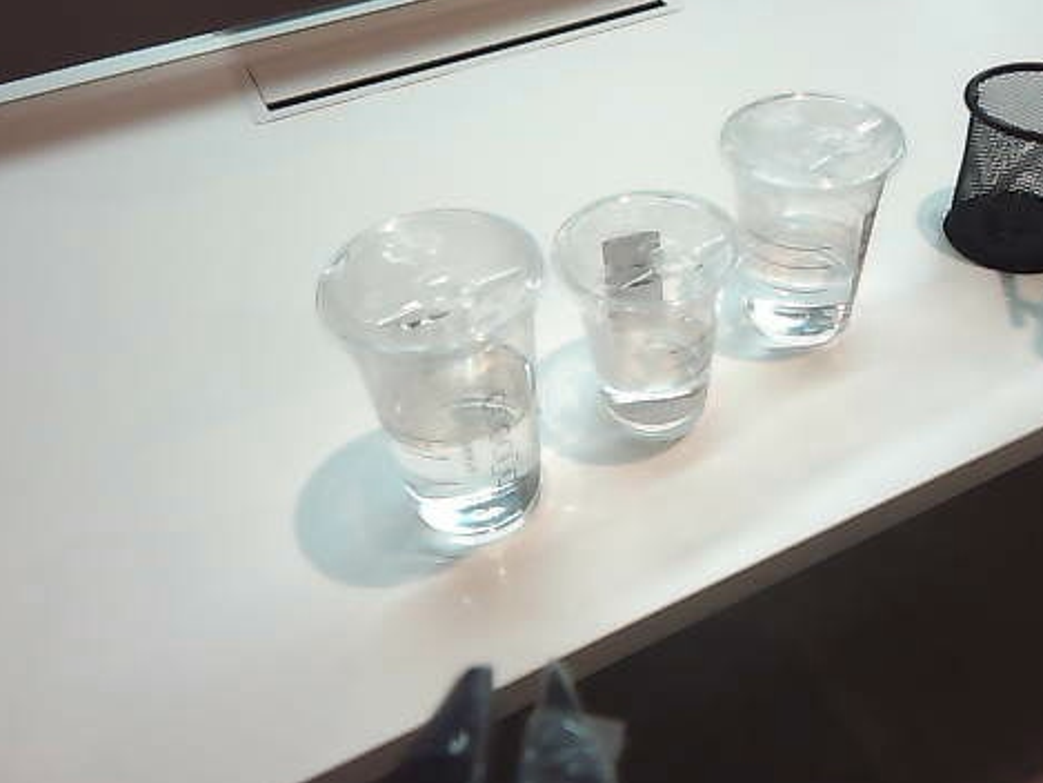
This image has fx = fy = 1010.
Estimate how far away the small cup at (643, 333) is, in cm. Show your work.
Physical size ≈ 12.7 cm
Opposite edges: (643, 192), (643, 434)
Size in pixels = 434 - 192 = 242 px
Distance = focal length × physical size / size in pixels = 1010 × 12.7 / 242 = 53.0 cm
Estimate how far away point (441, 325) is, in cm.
40.2
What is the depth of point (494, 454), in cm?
45.7
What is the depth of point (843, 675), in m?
1.193
